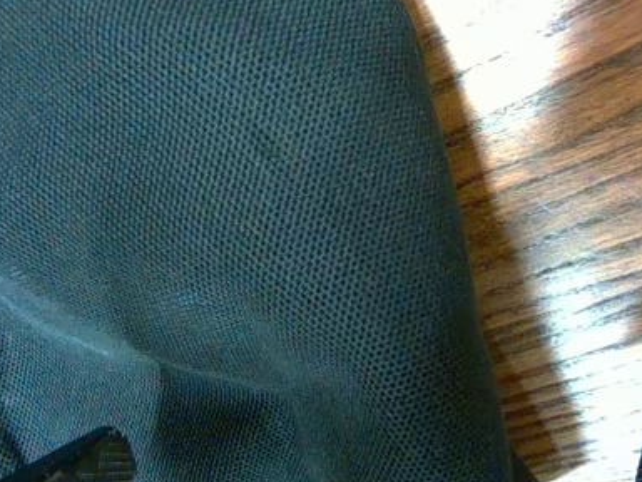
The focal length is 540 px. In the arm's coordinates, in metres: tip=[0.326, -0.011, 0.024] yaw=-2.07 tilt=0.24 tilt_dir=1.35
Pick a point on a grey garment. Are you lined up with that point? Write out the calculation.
Grey garment: pixel (161, 260)
Going straight down, the gripper lands at: (385, 450)
Gap right in the picture: about -0.046 m
Gap up in the picture: about 0.027 m
Picture right, in the arm's axes = (cos(yaw), sin(yaw)) = (cos(-2.07), sin(-2.07)) = (-0.479, -0.878)
Picture up, in the arm's axes = (-sin(yaw), cos(yaw)) = (0.878, -0.479)
Move = gap right * picture right + gap up * picture up = -0.046 * (-0.479, -0.878) + 0.027 * (0.878, -0.479) = (0.046, 0.027) m
Goal = tip + move = (0.326, -0.011) + (0.046, 0.027) = (0.372, 0.016) m
Distance to move = sqrt(0.046^2 + 0.027^2) = 0.053 m
Lined up (within 0.02 m)? 0.053 >= 0.02, so no
